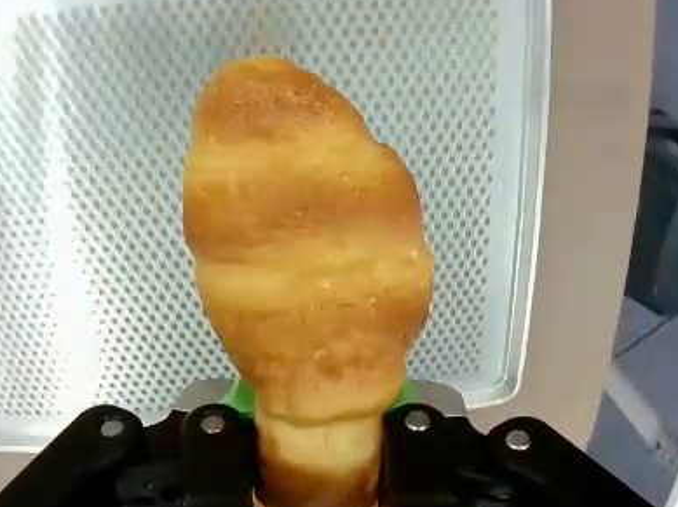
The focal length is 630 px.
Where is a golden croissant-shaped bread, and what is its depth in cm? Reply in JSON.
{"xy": [300, 208], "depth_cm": 10.5}
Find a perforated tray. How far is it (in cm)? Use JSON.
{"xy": [27, 96], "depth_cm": 32.2}
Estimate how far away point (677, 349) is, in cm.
162.9
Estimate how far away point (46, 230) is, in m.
0.348
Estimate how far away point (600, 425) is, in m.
1.689
